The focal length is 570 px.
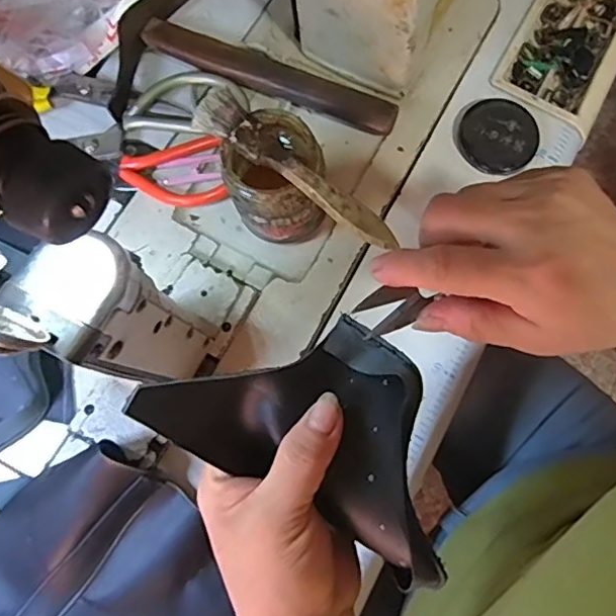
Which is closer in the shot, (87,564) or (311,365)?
(311,365)

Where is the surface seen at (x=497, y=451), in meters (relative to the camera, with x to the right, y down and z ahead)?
(0.167, 0.123, 0.502)

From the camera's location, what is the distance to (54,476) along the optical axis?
1.368 feet

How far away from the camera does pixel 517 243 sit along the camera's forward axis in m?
0.219

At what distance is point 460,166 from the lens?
44.4 cm

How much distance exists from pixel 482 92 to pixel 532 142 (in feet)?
0.205

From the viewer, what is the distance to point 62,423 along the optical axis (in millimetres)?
422

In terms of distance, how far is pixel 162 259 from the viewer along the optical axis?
0.443m

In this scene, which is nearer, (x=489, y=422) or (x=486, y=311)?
(x=486, y=311)

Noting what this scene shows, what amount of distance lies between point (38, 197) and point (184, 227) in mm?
342

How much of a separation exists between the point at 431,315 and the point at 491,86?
29.9 cm

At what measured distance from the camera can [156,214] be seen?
1.480ft

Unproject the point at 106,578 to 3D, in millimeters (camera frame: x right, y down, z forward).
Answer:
(-124, 167, 399)

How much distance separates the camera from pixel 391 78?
43.8 centimetres

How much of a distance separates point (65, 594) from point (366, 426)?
0.836ft

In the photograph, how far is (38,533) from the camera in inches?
16.02

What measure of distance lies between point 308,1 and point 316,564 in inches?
14.32

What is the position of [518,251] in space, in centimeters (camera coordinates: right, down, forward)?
(8.4, -2.3, 21.8)

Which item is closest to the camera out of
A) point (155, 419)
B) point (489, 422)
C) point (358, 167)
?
point (155, 419)

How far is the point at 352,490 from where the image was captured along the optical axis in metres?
0.256

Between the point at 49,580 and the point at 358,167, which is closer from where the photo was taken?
the point at 49,580

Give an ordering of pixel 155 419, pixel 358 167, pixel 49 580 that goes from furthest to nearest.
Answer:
pixel 358 167
pixel 49 580
pixel 155 419

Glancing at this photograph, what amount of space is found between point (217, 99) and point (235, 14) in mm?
191
